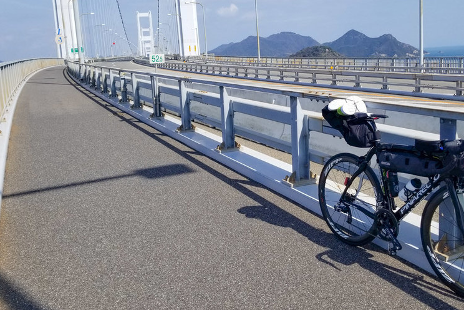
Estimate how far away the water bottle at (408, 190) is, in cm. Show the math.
Edge pixels: (419, 179), (400, 200)
Real size ≈ 18.8 cm
Size in pixels = sqrt((419 - 400)^2 + (200 - 179)^2) = 28 px
Focal length ≈ 530 px
Distance from the camera = focal length * real size / size in pixels = 530 * 18.8 / 28 = 355.9 cm
